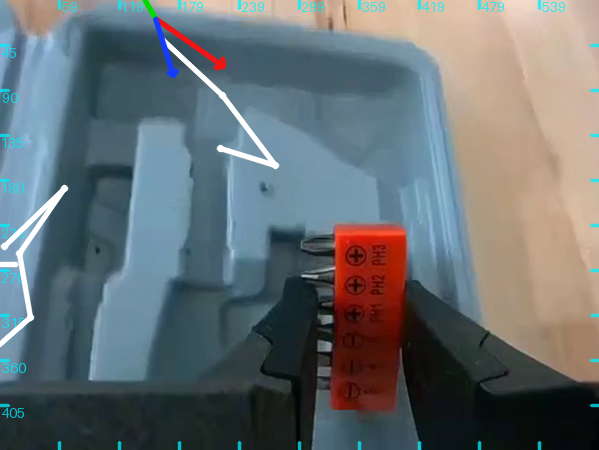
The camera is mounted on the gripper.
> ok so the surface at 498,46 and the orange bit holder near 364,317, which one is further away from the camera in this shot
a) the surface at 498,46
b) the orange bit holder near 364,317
a) the surface at 498,46
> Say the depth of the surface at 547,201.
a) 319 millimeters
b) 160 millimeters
b) 160 millimeters
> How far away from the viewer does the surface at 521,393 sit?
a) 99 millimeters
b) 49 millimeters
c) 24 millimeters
b) 49 millimeters
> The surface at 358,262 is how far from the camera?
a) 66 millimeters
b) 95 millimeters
b) 95 millimeters
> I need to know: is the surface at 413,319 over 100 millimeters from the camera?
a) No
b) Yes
a) No
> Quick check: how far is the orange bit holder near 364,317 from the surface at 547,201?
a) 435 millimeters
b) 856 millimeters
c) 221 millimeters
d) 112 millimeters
d) 112 millimeters
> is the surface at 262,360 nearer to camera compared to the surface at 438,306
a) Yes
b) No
a) Yes
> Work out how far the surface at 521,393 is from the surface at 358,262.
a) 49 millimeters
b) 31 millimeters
a) 49 millimeters
